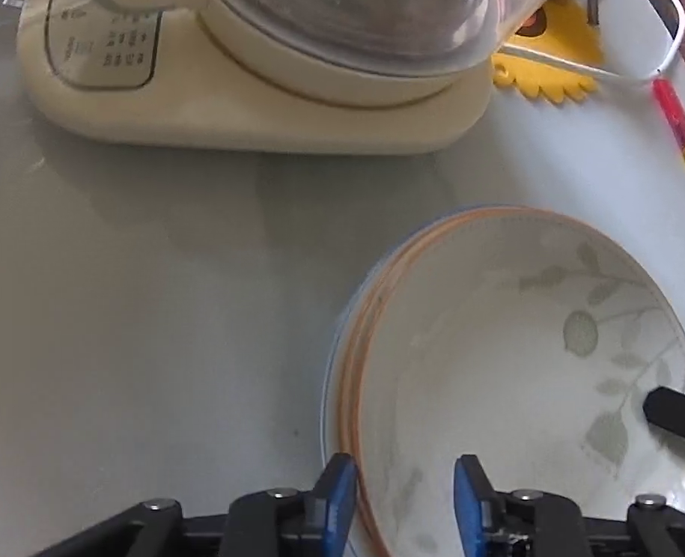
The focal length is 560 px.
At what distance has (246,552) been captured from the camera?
80 mm

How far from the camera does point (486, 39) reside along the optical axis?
237 mm

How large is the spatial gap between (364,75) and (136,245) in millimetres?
113

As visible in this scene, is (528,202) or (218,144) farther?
(528,202)

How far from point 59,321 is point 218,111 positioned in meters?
0.103

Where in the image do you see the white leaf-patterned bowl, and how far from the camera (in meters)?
(528, 376), 0.241 meters

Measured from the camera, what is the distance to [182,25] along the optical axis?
21.4 cm

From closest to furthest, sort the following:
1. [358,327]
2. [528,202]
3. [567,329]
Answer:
[358,327], [567,329], [528,202]

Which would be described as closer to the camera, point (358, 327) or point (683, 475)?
point (358, 327)

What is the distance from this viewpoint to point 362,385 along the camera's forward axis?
185 millimetres

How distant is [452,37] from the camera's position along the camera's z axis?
228 mm

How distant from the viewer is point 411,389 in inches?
8.28

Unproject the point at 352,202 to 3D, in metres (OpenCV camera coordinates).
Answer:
(0.005, -0.035, 0.261)

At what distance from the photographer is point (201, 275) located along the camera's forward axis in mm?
227

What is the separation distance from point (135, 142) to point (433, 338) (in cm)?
14.3

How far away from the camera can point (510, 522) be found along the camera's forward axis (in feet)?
0.326

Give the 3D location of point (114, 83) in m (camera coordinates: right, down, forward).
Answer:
(-0.091, -0.078, 0.202)

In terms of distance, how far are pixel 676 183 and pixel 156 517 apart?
1.337 feet
